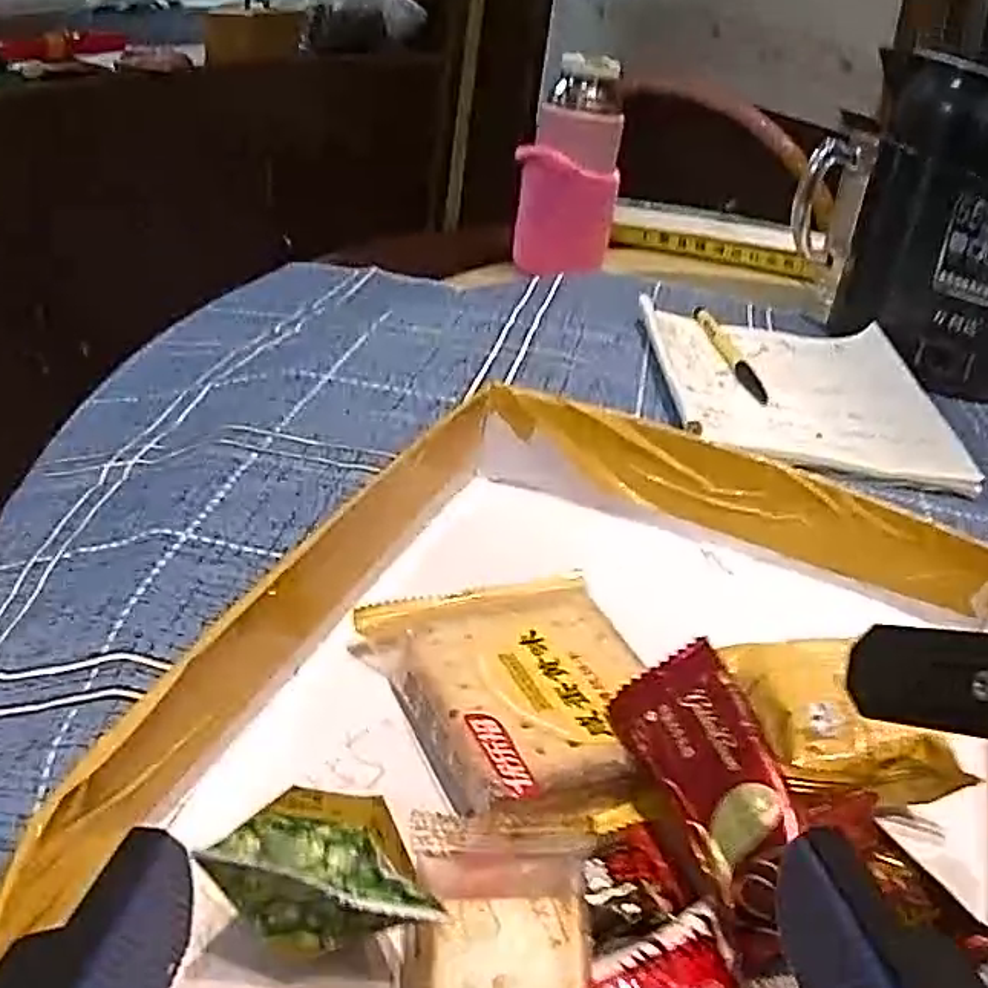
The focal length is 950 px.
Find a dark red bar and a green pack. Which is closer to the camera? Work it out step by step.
Dark red bar: pixel (706, 763), depth ≈ 23.0 cm
Green pack: pixel (325, 866), depth ≈ 18.2 cm
Compare the depths: 18.2 < 23.0
Closer to the camera: green pack
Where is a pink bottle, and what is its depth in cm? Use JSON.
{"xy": [564, 176], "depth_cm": 67.8}
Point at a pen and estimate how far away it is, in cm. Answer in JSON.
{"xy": [731, 354], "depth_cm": 54.2}
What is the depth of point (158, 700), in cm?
20.9
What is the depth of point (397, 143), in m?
1.53
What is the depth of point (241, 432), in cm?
40.6
